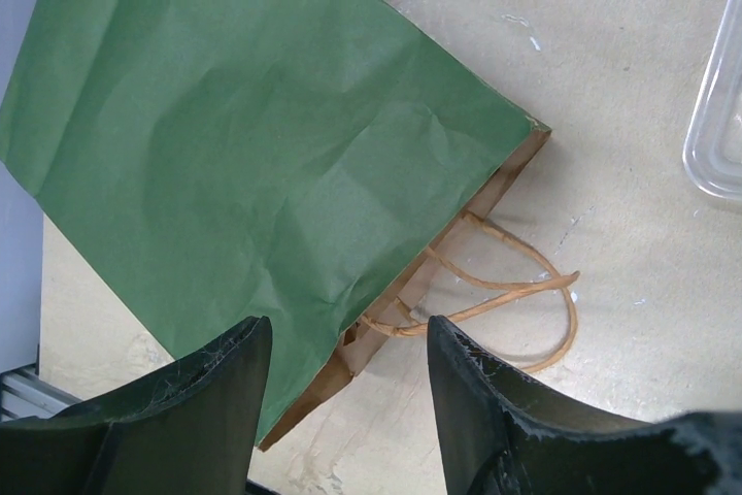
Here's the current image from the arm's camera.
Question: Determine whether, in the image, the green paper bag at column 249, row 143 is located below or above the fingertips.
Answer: above

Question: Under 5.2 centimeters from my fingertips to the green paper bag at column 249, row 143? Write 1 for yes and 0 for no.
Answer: 0

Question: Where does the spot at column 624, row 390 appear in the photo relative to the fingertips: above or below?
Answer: below

